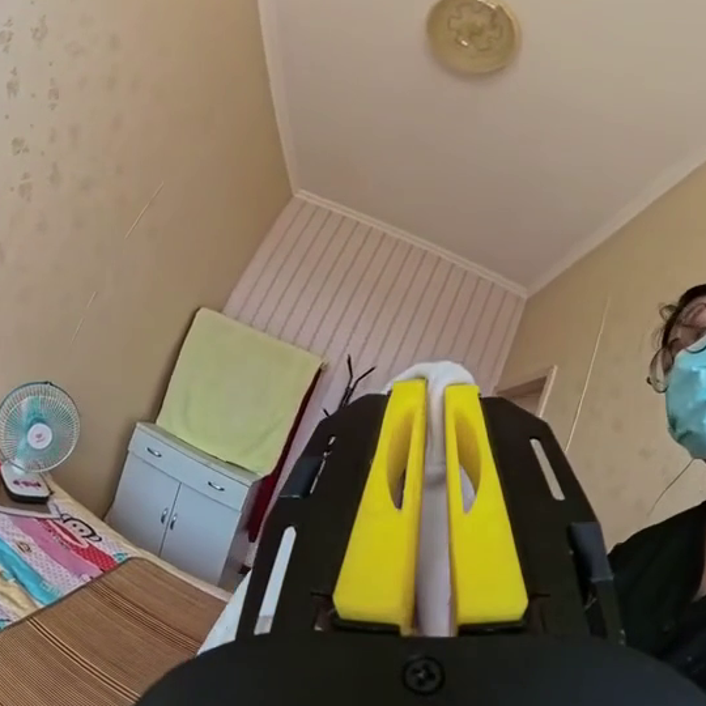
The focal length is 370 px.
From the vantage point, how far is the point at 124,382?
85.11 inches

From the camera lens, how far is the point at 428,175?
2.55 metres

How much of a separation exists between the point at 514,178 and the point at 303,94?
1.56 meters

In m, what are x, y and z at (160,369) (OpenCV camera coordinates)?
(-1.408, 0.091, 2.541)

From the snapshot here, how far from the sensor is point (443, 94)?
183.2 cm

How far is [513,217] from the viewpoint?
8.314 ft

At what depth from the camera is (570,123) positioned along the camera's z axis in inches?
62.40

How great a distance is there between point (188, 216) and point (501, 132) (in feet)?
6.42

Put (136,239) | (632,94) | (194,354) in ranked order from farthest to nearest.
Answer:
(194,354) → (136,239) → (632,94)

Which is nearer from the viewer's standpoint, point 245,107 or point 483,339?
point 245,107

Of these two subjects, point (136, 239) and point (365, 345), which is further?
point (365, 345)

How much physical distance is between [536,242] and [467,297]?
857 mm

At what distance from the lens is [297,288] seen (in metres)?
3.25

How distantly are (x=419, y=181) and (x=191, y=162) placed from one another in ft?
5.32

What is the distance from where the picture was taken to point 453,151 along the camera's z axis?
2216 millimetres

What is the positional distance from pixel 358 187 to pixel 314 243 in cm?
65.4

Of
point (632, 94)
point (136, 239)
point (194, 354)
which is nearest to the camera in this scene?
point (632, 94)

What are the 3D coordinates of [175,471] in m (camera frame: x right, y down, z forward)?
(-1.213, 0.743, 2.284)

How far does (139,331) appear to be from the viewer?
2150 millimetres

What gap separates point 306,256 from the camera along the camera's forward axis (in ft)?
10.94

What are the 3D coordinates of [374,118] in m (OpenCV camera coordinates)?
(0.069, -1.579, 2.235)

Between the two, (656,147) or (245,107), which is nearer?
(656,147)

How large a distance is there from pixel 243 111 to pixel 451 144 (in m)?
1.37
